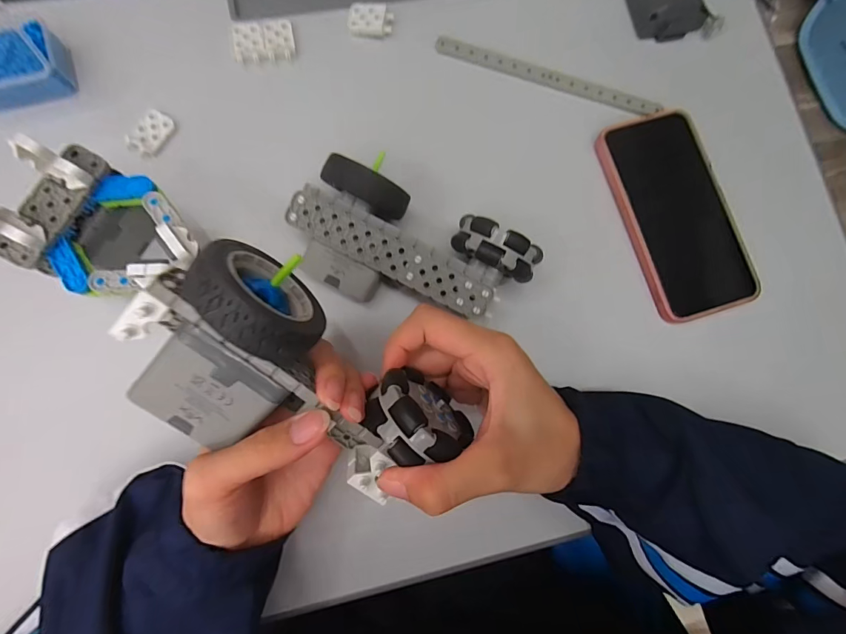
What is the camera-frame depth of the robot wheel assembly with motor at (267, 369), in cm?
18.5
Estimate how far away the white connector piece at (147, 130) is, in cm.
31.9
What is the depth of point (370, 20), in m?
0.343
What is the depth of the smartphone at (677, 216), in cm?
33.3
